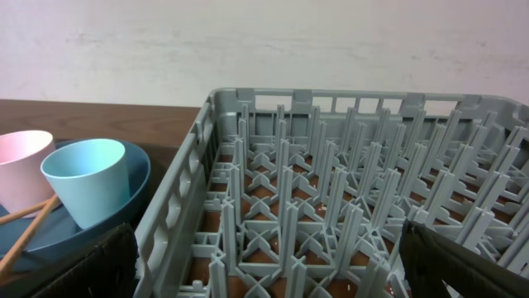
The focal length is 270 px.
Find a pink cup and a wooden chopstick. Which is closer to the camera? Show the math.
Pink cup: pixel (26, 146), depth ≈ 30.9 cm
Wooden chopstick: pixel (13, 253), depth ≈ 21.2 cm
Comparison: 21.2 < 30.9
Closer to the camera: wooden chopstick
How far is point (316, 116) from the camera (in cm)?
42.0
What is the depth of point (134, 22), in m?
0.53
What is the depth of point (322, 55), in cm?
53.4
